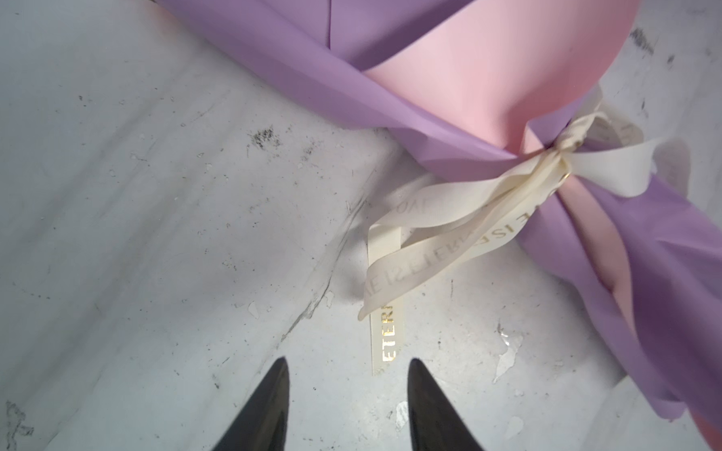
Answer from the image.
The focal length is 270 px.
Would the cream lettered ribbon at 431,258 be farther from the viewpoint than the surface at 87,61? (Y/N)
Answer: N
Would the surface at 586,220 be farther from the viewpoint than the surface at 218,214? (Y/N)
Answer: N
Is the separation between the surface at 203,345 and the camera under 10 centimetres? (Y/N)
Answer: N
